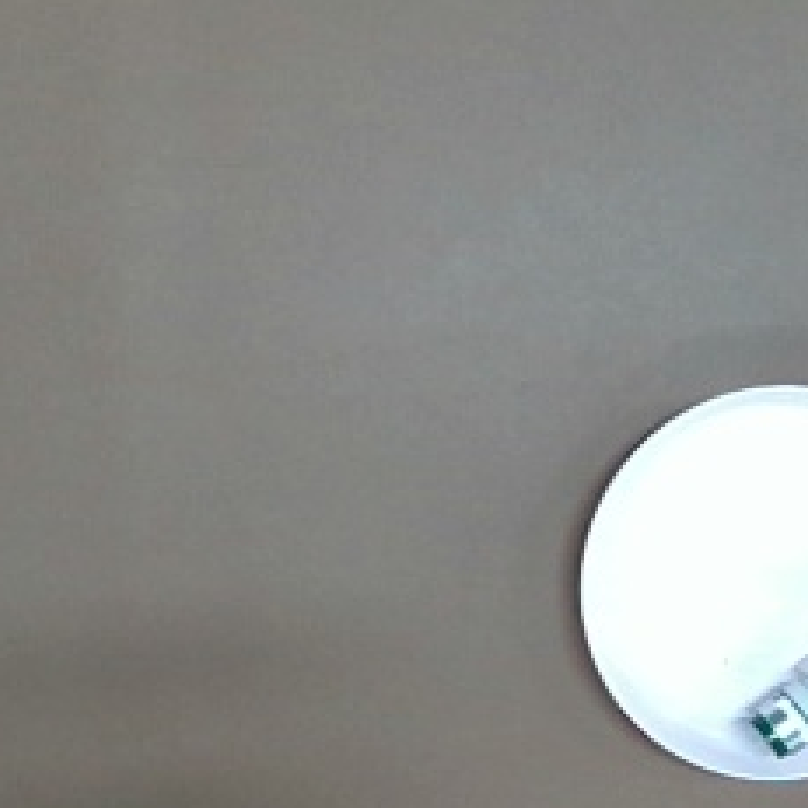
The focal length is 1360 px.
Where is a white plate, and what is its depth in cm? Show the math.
Pixel: (746, 529)
Endpoints: (778, 386), (778, 781)
Size in pixels = 781 − 386 = 395 px
True size ≈ 18.4 cm
Depth = focal length × true size / size in pixels = 1360 × 18.4 / 395 = 63.4 cm
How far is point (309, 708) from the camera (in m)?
0.653
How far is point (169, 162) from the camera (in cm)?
63.1
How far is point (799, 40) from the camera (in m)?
0.621
